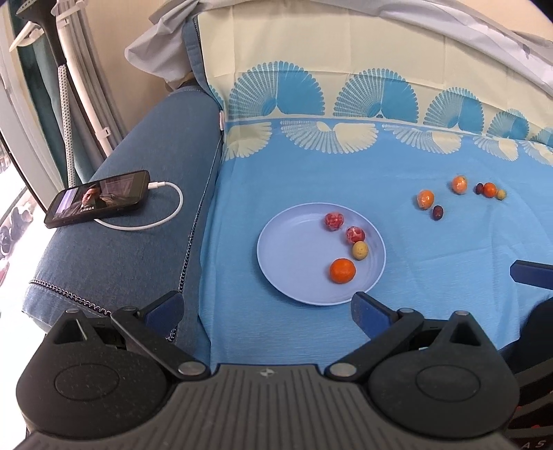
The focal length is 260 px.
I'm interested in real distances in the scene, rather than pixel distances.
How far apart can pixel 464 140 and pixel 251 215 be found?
716 mm

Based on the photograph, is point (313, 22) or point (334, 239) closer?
point (334, 239)

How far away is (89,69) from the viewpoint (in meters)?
0.615

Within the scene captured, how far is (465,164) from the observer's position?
530mm

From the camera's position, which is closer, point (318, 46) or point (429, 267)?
point (429, 267)

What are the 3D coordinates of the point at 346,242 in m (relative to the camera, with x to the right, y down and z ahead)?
(0.126, 0.018, 0.410)

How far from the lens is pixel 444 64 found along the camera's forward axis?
1.708ft

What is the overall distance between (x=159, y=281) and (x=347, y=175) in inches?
17.23

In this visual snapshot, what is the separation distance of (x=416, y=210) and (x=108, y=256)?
518 millimetres

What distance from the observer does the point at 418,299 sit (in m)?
0.324

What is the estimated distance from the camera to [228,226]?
0.459m

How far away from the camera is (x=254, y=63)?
22.66 inches

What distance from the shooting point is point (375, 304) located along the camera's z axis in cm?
11.5

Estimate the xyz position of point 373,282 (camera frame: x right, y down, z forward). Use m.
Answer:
(0.146, 0.072, 0.335)

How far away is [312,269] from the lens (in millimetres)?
383

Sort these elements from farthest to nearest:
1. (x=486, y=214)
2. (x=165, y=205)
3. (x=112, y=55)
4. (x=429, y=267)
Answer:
(x=112, y=55) > (x=486, y=214) > (x=429, y=267) > (x=165, y=205)

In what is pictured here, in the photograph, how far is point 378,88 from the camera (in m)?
0.604

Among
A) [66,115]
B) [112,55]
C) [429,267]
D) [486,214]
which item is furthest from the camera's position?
[112,55]

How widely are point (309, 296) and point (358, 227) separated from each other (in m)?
0.143

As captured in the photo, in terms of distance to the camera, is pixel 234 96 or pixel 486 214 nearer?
pixel 486 214

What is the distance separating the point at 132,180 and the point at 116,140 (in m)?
0.740

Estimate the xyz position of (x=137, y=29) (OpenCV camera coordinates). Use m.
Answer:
(-0.468, -0.718, 0.611)

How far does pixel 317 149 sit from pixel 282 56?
0.272 m
